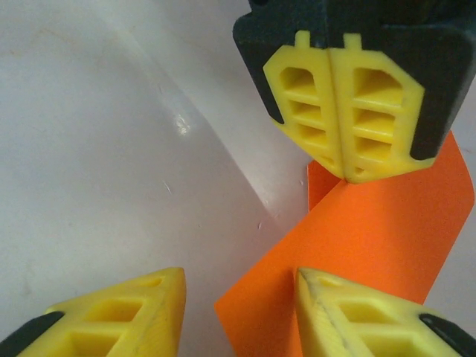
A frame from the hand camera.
Before grasping the partly orange sheet at (x=384, y=234), does the gripper need to go left? Yes or no?
no
From the fingertips, how far forward (along the gripper axis) is the partly orange sheet at (x=384, y=234)?
0.042 meters
